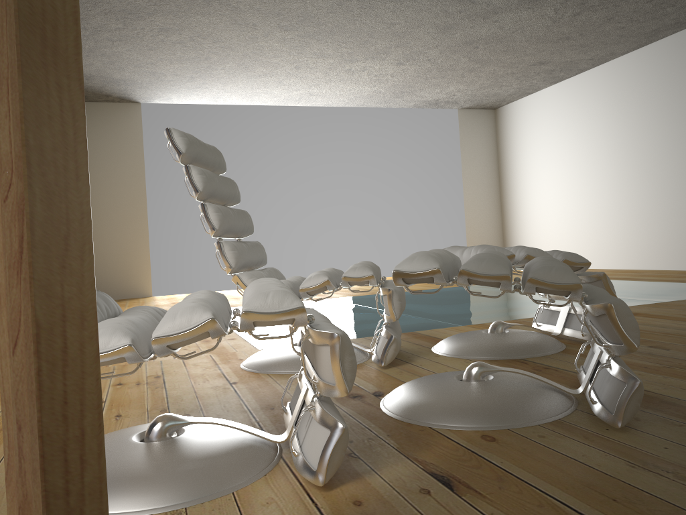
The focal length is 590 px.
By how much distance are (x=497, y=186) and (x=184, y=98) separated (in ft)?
15.8

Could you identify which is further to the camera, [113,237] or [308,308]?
[113,237]

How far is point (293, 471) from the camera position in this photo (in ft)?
4.09

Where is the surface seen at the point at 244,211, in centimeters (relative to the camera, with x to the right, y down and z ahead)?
(-44, -13, 267)

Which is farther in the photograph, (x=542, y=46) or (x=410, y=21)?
(x=542, y=46)

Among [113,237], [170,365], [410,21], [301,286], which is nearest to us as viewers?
[301,286]

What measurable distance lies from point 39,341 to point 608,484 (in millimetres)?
990

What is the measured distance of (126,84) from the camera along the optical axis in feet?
22.0

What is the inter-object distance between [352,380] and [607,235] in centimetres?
680

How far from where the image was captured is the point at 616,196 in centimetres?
699

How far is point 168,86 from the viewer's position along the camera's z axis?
6.88 metres

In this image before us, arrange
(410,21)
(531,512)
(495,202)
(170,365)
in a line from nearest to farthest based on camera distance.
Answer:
1. (531,512)
2. (170,365)
3. (410,21)
4. (495,202)

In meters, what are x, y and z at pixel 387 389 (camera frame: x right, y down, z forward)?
(0.14, 0.48, 1.91)

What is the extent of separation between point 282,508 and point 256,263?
5.18 ft

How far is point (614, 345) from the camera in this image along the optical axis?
138cm

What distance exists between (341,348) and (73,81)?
68 cm

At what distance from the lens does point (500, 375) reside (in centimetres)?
172

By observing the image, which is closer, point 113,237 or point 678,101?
point 678,101

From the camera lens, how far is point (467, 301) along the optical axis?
4462mm

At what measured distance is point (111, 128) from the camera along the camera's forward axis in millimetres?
7386

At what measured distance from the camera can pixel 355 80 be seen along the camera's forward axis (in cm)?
709

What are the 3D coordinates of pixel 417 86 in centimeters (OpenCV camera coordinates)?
(95, -195, 755)

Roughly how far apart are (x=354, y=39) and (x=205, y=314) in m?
5.04
